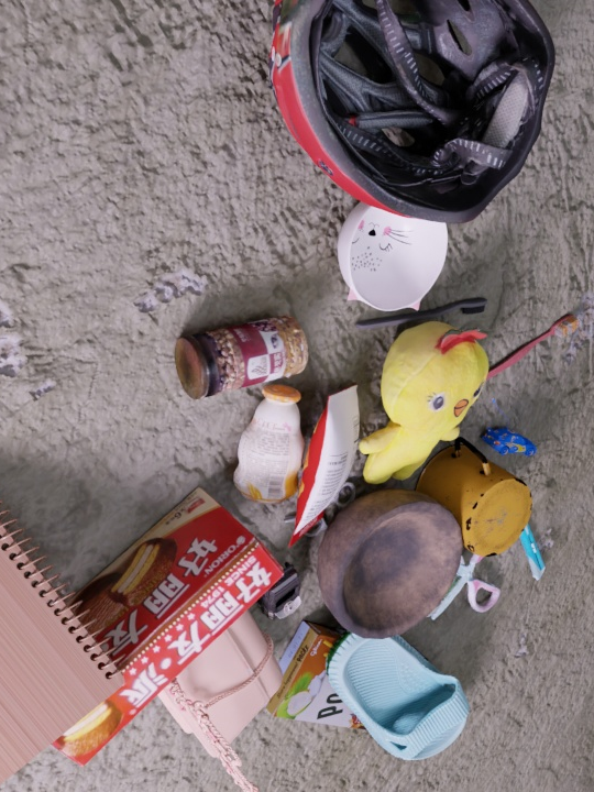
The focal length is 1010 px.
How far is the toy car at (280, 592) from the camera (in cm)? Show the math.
Endpoints: (298, 571), (267, 617)
Physical span: about 5.6 cm
Span in pixels = sqrt((298 - 267)^2 + (617 - 571)^2) = 55 px
Distance = focal length * physical span / span in pixels = 1010 * 5.6 / 55 = 102.8 cm
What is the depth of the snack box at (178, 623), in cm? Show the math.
Endpoints: (54, 744), (262, 544)
Physical span: about 25.7 cm
Span in pixels = sqrt((262 - 54)^2 + (744 - 544)^2) = 289 px
Distance = focal length * physical span / span in pixels = 1010 * 25.7 / 289 = 89.8 cm
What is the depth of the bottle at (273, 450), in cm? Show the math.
Endpoints: (282, 383), (261, 502)
Physical span: about 11.4 cm
Span in pixels = sqrt((282 - 261)^2 + (502 - 383)^2) = 121 px
Distance = focal length * physical span / span in pixels = 1010 * 11.4 / 121 = 95.2 cm
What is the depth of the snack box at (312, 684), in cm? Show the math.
Endpoints: (314, 622), (314, 723)
Physical span: about 11.6 cm
Span in pixels = 723 - 622 = 101 px
Distance = focal length * physical span / span in pixels = 1010 * 11.6 / 101 = 116.0 cm
